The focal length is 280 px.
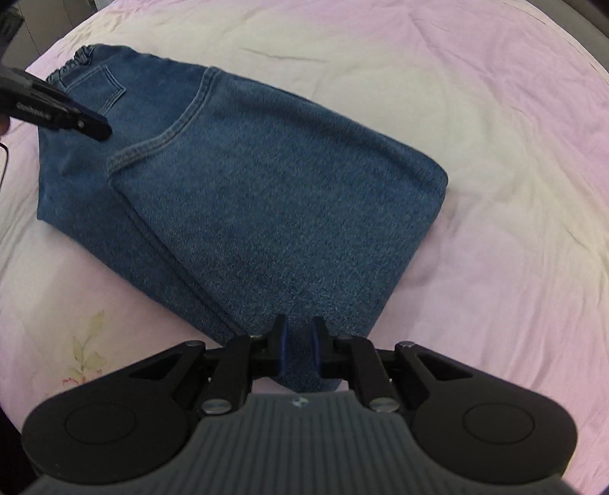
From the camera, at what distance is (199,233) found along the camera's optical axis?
0.194m

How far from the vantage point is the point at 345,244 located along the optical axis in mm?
183

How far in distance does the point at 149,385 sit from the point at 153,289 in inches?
6.28

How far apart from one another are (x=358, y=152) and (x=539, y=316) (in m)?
0.222

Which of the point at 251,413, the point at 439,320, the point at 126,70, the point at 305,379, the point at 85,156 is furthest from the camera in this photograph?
the point at 126,70

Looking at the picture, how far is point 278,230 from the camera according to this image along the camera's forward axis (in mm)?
185

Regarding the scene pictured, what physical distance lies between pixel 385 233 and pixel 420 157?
3.69 inches

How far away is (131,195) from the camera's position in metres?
0.214

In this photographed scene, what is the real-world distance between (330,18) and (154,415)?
0.556 m

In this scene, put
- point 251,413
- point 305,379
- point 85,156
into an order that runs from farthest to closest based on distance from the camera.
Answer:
point 85,156 > point 305,379 > point 251,413

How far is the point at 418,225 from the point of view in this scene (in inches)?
7.96

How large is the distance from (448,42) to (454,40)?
20 millimetres

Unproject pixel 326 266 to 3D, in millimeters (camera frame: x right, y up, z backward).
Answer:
(15, -6, -178)

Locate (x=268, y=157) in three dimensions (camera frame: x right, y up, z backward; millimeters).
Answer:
(-26, 76, -206)

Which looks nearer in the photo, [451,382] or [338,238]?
[451,382]

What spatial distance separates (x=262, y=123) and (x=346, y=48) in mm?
216

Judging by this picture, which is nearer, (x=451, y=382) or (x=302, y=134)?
(x=451, y=382)

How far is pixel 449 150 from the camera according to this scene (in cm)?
25.5

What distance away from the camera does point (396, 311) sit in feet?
0.636

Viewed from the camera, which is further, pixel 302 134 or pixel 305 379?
pixel 302 134

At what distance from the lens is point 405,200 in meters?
0.207

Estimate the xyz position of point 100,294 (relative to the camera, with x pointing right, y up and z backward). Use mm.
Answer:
(-174, -32, -197)

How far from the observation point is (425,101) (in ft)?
0.930
